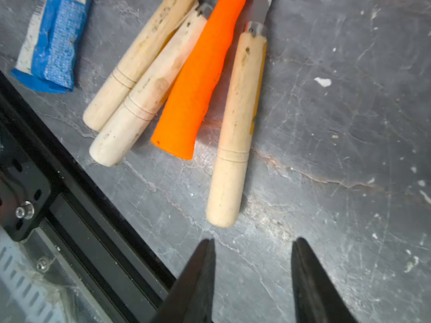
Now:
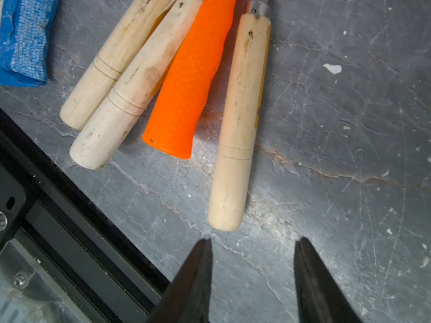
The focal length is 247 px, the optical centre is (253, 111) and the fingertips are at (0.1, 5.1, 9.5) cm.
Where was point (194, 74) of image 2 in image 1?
[197, 84]
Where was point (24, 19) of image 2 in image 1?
[57, 35]
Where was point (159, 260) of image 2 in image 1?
[163, 253]
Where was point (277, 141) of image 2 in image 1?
[271, 147]
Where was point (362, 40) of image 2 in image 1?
[350, 56]
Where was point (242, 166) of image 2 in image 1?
[237, 168]
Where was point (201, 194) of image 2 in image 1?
[202, 193]
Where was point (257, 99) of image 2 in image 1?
[253, 108]
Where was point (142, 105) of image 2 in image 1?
[153, 111]
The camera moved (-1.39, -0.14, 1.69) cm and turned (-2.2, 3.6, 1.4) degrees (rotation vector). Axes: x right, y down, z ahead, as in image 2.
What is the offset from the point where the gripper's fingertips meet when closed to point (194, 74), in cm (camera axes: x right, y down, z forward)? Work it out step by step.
Same point in image 1: (197, 84)
Lens distortion: small
Corrected for the turn = (197, 84) rotated by (2.2, -3.6, -1.4) degrees = (179, 75)
Shift in x = 179 - 194 = -15 px
Pixels from centre = 179 - 253 = -74 px
Depth = (focal length * move right - pixels from centre * move ahead) / shift = (247 * (-1.39) - (-74) * 1.69) / (-15) = (-343.33 - (-125.06)) / (-15) = -218.27 / (-15) = 14.6 cm
Right of the camera ~ -3.5 cm
Down from the camera ~ -2.0 cm
From the fingertips = (right, down, depth) - fingertips = (-3.5, -2.0, 14.6) - (0.1, 5.1, 9.5) = (-3.6, -7.1, 5.1) cm
Between the fingers? no
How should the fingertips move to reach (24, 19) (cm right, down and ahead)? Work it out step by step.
Same point in image 1: (57, 35)
Lens distortion: small
Corrected for the turn = (57, 35) rotated by (2.2, -3.6, -1.4) degrees = (25, 25)
Shift in y = 25 - 19 = 6 px, too small to triangulate
Estimated depth ~ 18.4 cm
Right of the camera ~ -17.2 cm
Down from the camera ~ -6.4 cm
From the fingertips = (right, down, depth) - fingertips = (-17.2, -6.4, 18.4) - (0.1, 5.1, 9.5) = (-17.3, -11.5, 8.9) cm
Between the fingers? no
